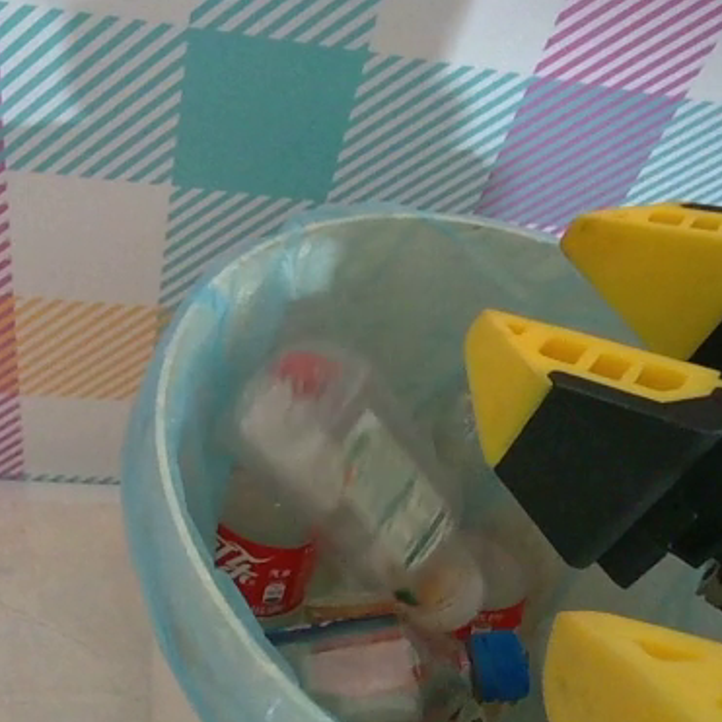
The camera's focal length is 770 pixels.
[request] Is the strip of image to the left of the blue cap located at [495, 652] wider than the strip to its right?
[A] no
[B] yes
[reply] [B]
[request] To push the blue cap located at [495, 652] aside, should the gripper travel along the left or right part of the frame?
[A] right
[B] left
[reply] [A]
